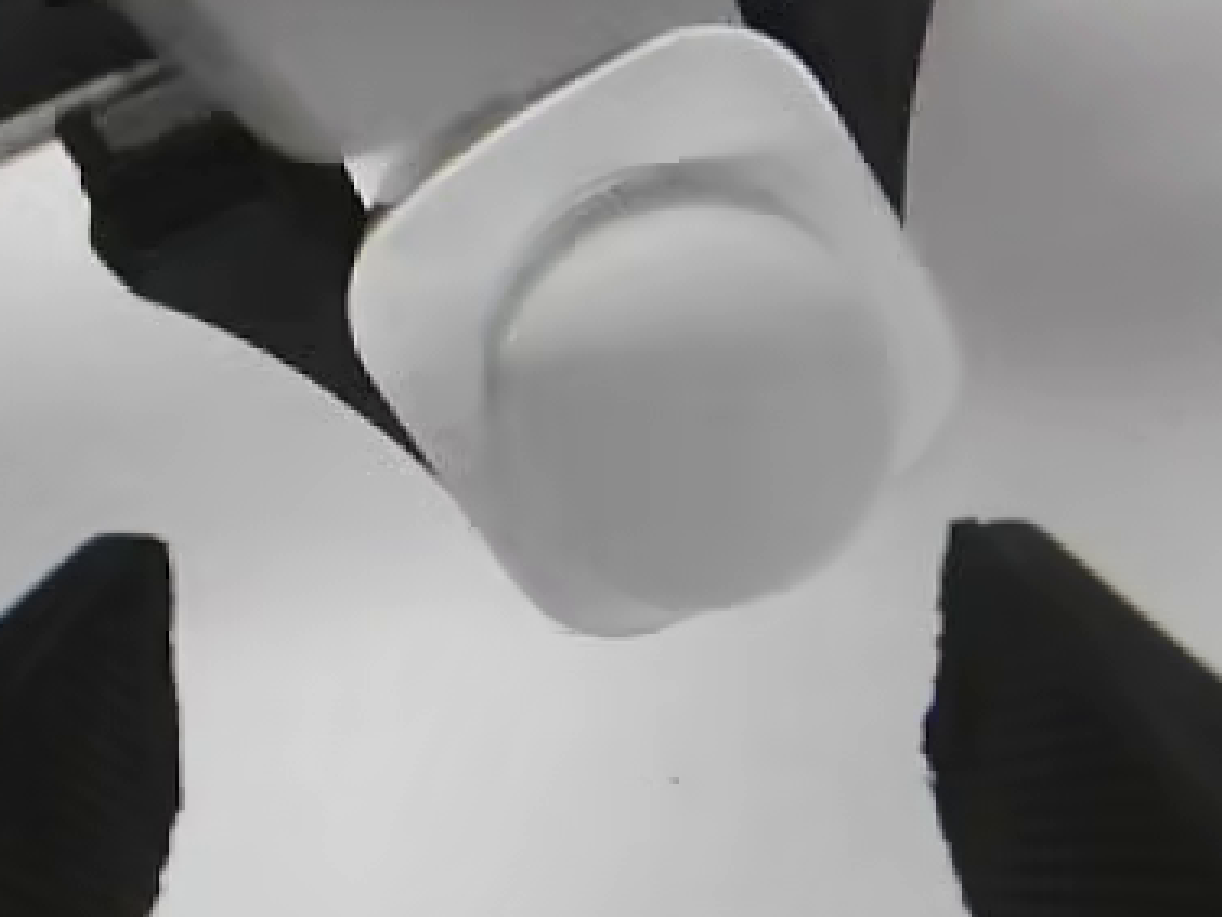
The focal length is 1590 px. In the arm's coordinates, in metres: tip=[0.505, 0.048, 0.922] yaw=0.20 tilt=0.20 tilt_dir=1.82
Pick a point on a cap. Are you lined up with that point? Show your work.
Cap: pixel (690, 391)
Spot straight below the gripper: (564, 498)
Gap right in the picture: about 0.012 m
Gap up in the picture: about 0.010 m
Picture right, in the arm's axes = (cos(yaw), sin(yaw)) = (cos(0.20), sin(0.20)) = (0.980, 0.199)
Picture up, in the arm's axes = (-sin(yaw), cos(yaw)) = (-0.199, 0.980)
Move = gap right * picture right + gap up * picture up = 0.012 * (0.980, 0.199) + 0.010 * (-0.199, 0.980) = (0.010, 0.012) m
New position = tip + move = (0.505, 0.048) + (0.010, 0.012) = (0.515, 0.060) m
Length of the move = sqrt(0.010^2 + 0.012^2) = 0.016 m
Lined up (within 0.02 m)? 0.016 < 0.02, so yes
